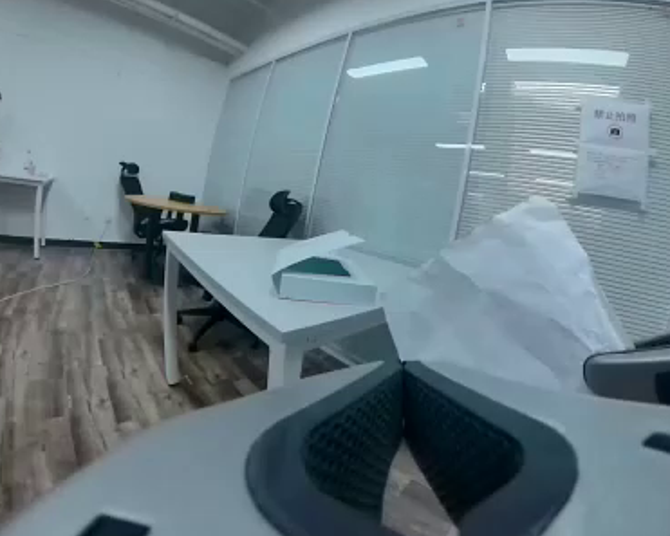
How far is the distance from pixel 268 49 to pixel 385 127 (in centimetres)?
210.2

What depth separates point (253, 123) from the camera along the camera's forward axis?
256.4 cm

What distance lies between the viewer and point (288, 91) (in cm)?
219.4

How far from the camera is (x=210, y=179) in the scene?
10.552ft

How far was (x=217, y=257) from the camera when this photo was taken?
935 mm

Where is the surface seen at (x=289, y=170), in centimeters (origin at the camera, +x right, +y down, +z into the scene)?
(-38.2, -77.4, 213.6)

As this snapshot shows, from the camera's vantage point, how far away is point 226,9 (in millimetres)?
2570

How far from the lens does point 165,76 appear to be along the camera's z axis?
265.5 cm

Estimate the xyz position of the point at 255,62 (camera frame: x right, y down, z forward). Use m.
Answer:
(-1.020, -2.295, 2.638)

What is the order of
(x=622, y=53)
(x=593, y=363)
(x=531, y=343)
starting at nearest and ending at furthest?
(x=593, y=363) < (x=531, y=343) < (x=622, y=53)

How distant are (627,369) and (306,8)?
337.6cm

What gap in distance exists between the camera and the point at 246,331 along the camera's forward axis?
6.676ft

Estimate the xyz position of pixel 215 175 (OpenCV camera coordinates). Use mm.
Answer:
(-1441, -1045, 3099)

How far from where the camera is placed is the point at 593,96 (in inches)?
28.59

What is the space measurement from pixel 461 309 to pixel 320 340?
0.421 meters

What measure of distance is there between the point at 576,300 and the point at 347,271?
0.678m

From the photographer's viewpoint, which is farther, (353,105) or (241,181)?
(241,181)

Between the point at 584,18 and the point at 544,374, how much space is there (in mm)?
1765

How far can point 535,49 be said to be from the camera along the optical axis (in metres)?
0.867

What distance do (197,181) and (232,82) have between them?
1343mm

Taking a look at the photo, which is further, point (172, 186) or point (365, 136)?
point (172, 186)

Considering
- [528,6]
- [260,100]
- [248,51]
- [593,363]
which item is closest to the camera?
[593,363]

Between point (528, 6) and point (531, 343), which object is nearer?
point (531, 343)
